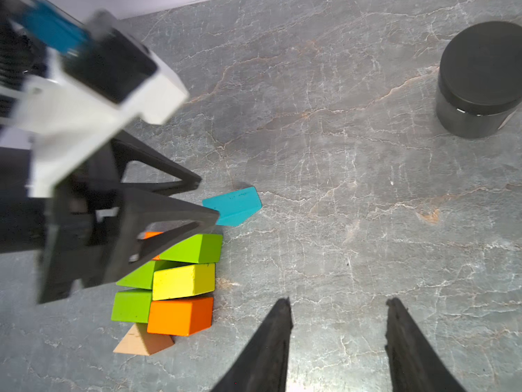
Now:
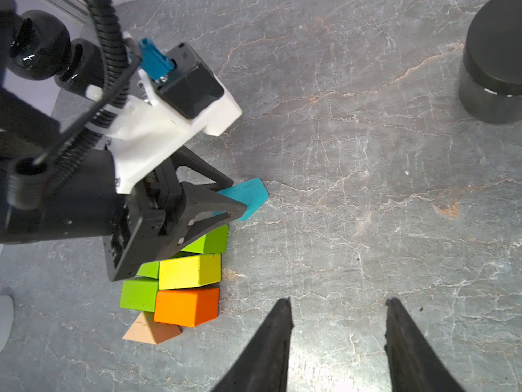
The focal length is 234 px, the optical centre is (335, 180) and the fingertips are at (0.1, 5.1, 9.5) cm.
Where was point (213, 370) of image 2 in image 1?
[206, 379]
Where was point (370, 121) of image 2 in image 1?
[358, 136]
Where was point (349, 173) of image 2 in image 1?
[339, 184]
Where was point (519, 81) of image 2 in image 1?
[484, 103]
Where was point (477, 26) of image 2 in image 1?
[448, 54]
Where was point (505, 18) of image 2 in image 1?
[472, 49]
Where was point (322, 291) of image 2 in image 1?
[314, 296]
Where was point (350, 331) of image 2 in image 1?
[341, 333]
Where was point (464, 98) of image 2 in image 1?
[441, 115]
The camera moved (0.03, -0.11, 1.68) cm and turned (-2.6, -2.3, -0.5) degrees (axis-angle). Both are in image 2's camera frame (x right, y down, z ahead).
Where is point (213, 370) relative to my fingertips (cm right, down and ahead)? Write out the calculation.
In image 1: (206, 379)
Lens distortion: small
Corrected for the turn = (206, 379) rotated by (2.6, 2.3, 0.5) degrees = (221, 357)
Parallax in y = 357 - 370 = -13 px
Pixels from centre = 357 - 180 = 177 px
Depth = (focal length × move down - pixels from centre × move ahead) / parallax = (234 × (-0.11) - 177 × 1.68) / (-13) = (-25.74 - 297.36) / (-13) = -323.1 / (-13) = 24.9 cm
Right of the camera ≈ -13.1 cm
Down from the camera ≈ 18.9 cm
From the fingertips = (right, down, depth) - fingertips = (-13.1, 18.9, 24.9) - (0.1, 5.1, 9.5) = (-13.2, 13.8, 15.4) cm
Would closing now pinch that exact spot? no
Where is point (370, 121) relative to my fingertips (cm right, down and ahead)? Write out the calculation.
In image 1: (358, 136)
Lens distortion: small
Corrected for the turn = (358, 136) rotated by (2.6, 2.3, 0.5) degrees = (368, 125)
Parallax in y = 125 - 121 = 4 px, too small to triangulate
Estimated depth ≈ 24.4 cm
Right of the camera ≈ 3.7 cm
Down from the camera ≈ -5.7 cm
From the fingertips = (right, down, depth) - fingertips = (3.7, -5.7, 24.4) - (0.1, 5.1, 9.5) = (3.6, -10.8, 14.9) cm
Would closing now pinch that exact spot? no
